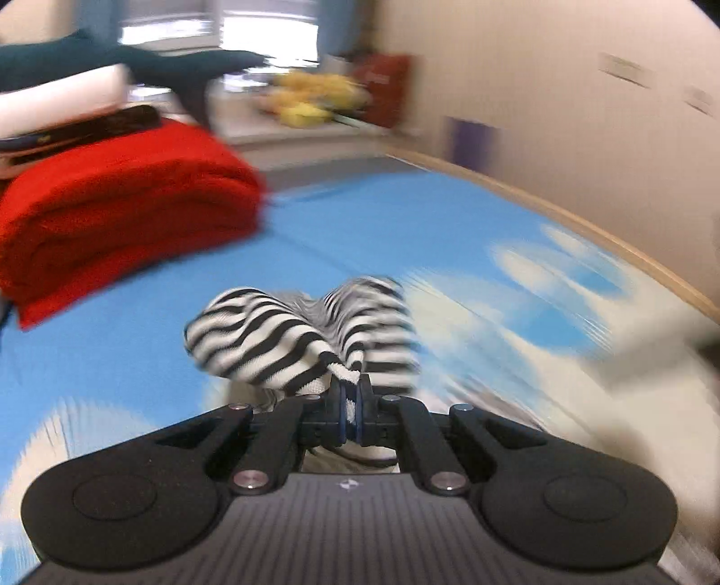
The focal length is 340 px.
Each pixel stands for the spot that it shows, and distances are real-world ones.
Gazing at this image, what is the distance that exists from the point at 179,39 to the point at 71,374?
1832mm

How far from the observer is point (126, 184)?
0.406 m

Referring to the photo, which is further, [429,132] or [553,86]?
[429,132]

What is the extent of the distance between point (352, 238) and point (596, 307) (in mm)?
531

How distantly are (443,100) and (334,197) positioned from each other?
2.816ft

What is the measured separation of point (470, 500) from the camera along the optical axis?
5.4 centimetres

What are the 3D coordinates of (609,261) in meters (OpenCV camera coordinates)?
(0.699, -0.111, 0.723)

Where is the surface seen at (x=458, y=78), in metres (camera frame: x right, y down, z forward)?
(0.458, -0.981, 1.190)

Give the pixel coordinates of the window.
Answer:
(266, 32)

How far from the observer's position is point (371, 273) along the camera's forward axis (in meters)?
0.585

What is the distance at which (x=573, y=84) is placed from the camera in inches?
34.55

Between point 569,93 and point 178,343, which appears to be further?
point 569,93

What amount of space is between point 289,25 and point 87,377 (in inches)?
83.36

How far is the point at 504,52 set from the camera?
1002 millimetres

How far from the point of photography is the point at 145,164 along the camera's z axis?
418mm

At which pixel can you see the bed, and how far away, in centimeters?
(360, 216), 78.8 centimeters

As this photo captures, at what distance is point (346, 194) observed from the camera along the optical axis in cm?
91.3

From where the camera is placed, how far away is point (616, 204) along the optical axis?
37.37 inches

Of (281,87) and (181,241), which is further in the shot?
(281,87)

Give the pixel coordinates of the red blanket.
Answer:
[121, 211]
